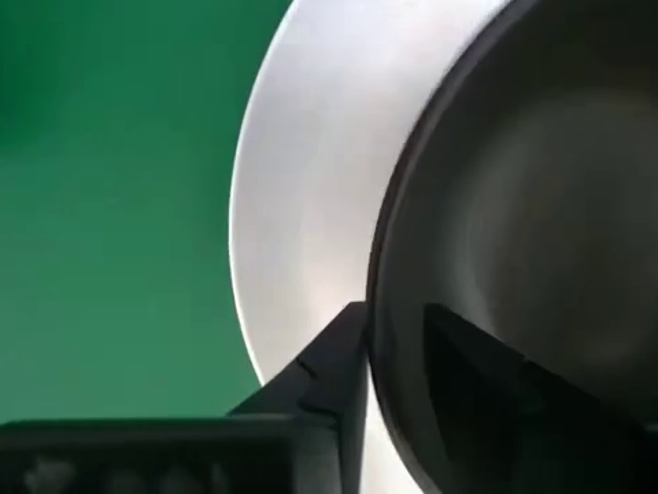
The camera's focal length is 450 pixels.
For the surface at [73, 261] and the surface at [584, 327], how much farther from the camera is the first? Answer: ~4.2 centimetres
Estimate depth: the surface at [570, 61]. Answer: ~10.0 centimetres
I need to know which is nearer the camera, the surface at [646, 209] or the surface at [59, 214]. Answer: The surface at [646, 209]
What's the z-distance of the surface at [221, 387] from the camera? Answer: ~17.7 centimetres
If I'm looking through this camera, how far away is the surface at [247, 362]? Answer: ~17.5 centimetres
